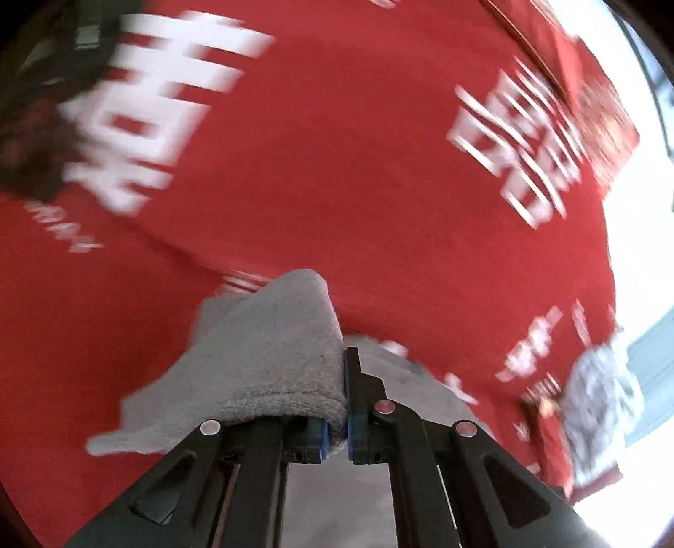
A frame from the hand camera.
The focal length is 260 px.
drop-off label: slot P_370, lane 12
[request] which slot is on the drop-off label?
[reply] slot P_370
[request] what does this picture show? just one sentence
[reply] a close-up from a gripper's camera shows its black fingers at a piece of grey fabric in front of red cloth with white printed characters.
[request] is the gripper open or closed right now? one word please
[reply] closed
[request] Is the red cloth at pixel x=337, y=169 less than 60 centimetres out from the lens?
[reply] Yes.
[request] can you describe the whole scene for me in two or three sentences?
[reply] a black gripper reaches in from the bottom of the view, with a piece of grey fabric at its fingertips. behind it is a big spread of red cloth with white lettering and characters printed on it. off to the right there's a bunched-up pale bluish-grey cloth and a bright, washed-out background.
